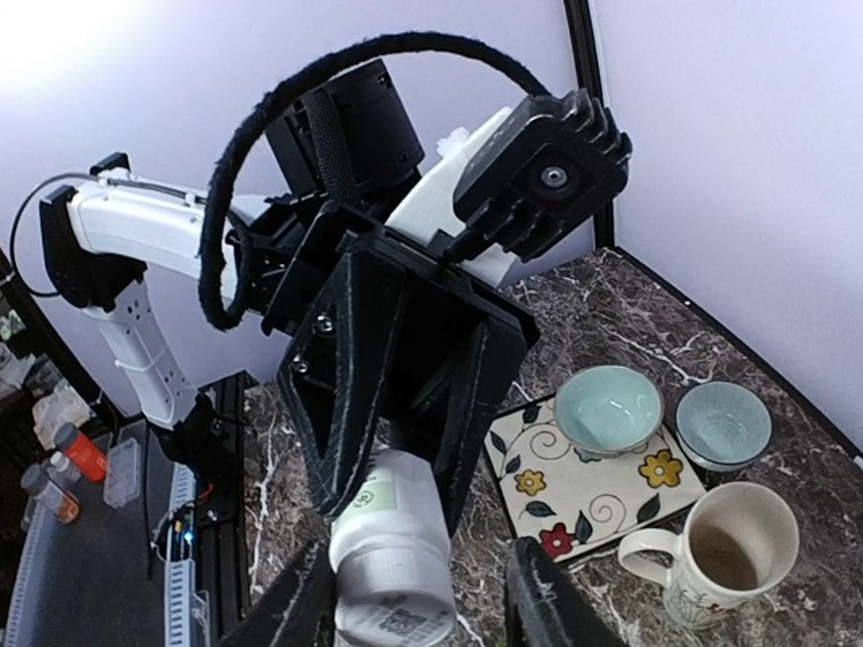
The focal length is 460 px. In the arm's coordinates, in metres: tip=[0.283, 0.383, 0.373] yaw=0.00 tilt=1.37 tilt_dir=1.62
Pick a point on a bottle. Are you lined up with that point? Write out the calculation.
Bottle: pixel (391, 538)
Going straight down, the gripper lands at: (420, 559)
Gap right in the picture ≈ -0.004 m
Gap up in the picture ≈ 0.002 m
Picture right, in the arm's axes = (cos(yaw), sin(yaw)) = (cos(0.00), sin(0.00)) = (1.000, 0.000)
Picture up, in the arm's axes = (-sin(yaw), cos(yaw)) = (0.000, 1.000)
Move = gap right × picture right + gap up × picture up = -0.004 × (1.000, 0.000) + 0.002 × (0.000, 1.000) = (-0.004, 0.002) m
Goal = tip + move = (0.283, 0.383) + (-0.004, 0.002) = (0.279, 0.385) m
Length of the move = √((-0.004)² + 0.002²) = 0.004 m
Lined up (within 0.02 m)? 0.004 < 0.02, so yes
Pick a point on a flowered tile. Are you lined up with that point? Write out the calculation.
Flowered tile: pixel (568, 499)
Going straight down, the gripper lands at: (420, 559)
Gap right in the picture ≈ 0.076 m
Gap up in the picture ≈ 0.203 m
Picture right, in the arm's axes = (cos(yaw), sin(yaw)) = (cos(0.00), sin(0.00)) = (1.000, 0.000)
Picture up, in the arm's axes = (-sin(yaw), cos(yaw)) = (0.000, 1.000)
Move = gap right × picture right + gap up × picture up = 0.076 × (1.000, 0.000) + 0.203 × (0.000, 1.000) = (0.076, 0.203) m
Goal = tip + move = (0.283, 0.383) + (0.076, 0.203) = (0.359, 0.586) m
Length of the move = √(0.076² + 0.203²) = 0.217 m
Lined up (within 0.02 m)? 0.217 ≥ 0.02, so no
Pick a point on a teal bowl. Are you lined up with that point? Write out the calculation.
Teal bowl: pixel (610, 405)
Going straight down, the gripper lands at: (420, 559)
Gap right in the picture ≈ 0.143 m
Gap up in the picture ≈ 0.289 m
Picture right, in the arm's axes = (cos(yaw), sin(yaw)) = (cos(0.00), sin(0.00)) = (1.000, 0.000)
Picture up, in the arm's axes = (-sin(yaw), cos(yaw)) = (0.000, 1.000)
Move = gap right × picture right + gap up × picture up = 0.143 × (1.000, 0.000) + 0.289 × (0.000, 1.000) = (0.143, 0.289) m
Goal = tip + move = (0.283, 0.383) + (0.143, 0.289) = (0.426, 0.672) m
Length of the move = √(0.143² + 0.289²) = 0.322 m
Lined up (within 0.02 m)? 0.322 ≥ 0.02, so no
